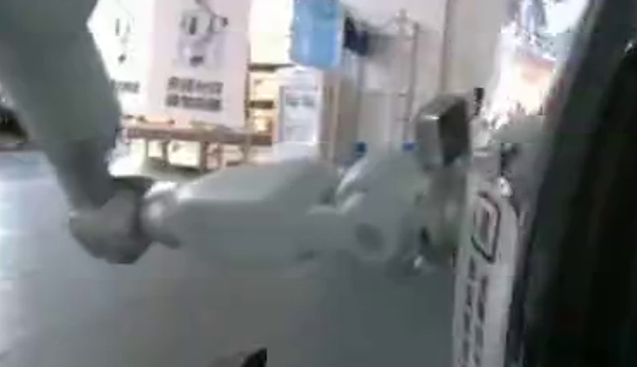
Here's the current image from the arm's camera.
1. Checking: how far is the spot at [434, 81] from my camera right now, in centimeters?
~369.9 centimeters
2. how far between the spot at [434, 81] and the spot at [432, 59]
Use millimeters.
~144 millimeters
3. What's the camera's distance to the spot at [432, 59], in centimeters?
~370.2 centimeters
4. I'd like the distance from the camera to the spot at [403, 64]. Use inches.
~147.0 inches
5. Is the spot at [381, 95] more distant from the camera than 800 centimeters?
no
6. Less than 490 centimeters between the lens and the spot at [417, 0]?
yes
